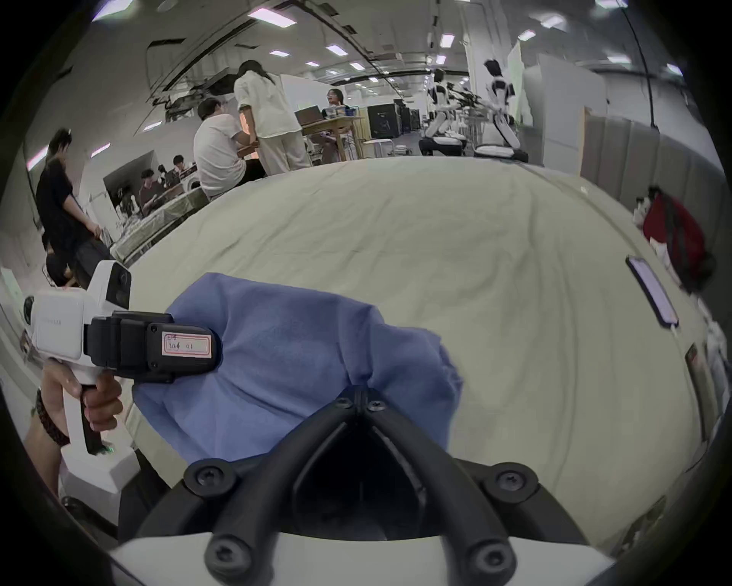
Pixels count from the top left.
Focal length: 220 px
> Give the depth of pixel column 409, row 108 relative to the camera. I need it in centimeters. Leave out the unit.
503.5
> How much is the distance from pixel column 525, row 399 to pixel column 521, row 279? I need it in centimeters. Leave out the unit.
14.4
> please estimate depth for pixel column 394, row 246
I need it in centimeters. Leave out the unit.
29.0
